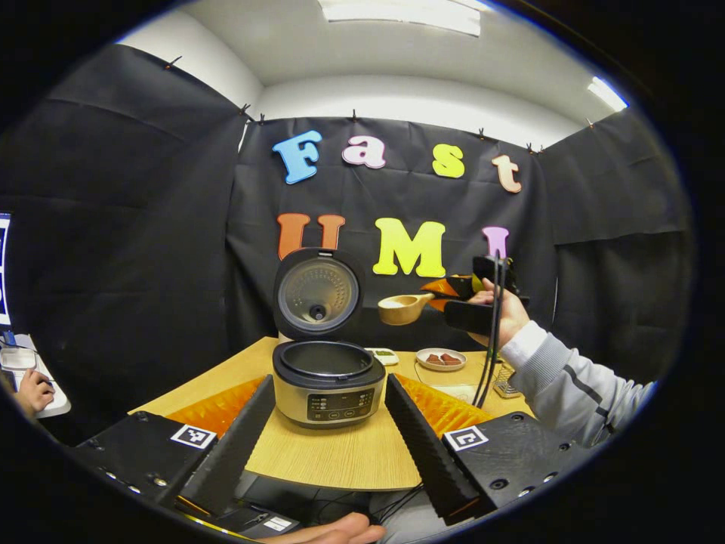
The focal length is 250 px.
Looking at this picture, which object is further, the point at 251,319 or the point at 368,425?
the point at 251,319

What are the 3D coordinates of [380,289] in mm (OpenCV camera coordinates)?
(79, 89, 1060)

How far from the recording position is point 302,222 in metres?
1.06

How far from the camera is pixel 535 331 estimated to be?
0.784ft

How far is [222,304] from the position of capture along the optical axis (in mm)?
979

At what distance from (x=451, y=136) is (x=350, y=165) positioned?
64.2 centimetres

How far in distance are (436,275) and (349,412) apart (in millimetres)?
834

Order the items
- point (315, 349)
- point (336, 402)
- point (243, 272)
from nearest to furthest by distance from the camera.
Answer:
point (336, 402)
point (315, 349)
point (243, 272)

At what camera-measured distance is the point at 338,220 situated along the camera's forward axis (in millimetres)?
1068

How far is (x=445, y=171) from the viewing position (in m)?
1.10

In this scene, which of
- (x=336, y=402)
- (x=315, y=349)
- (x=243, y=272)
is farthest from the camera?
(x=243, y=272)

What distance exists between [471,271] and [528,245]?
14.72 inches

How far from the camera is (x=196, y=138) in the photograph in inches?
28.35

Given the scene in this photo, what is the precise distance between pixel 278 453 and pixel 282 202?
3.610ft

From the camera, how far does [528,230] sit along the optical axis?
103.0 centimetres

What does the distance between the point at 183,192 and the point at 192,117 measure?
0.43 m

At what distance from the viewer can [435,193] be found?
1.09m

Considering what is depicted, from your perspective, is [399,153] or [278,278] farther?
[399,153]

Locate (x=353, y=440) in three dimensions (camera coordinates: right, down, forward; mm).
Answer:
(-8, 353, 342)

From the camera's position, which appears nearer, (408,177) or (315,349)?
(315,349)

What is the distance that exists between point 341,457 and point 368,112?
1.64 metres

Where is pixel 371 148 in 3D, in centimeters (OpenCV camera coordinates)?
(5.9, -71.9, 109.2)

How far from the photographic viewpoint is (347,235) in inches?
42.00
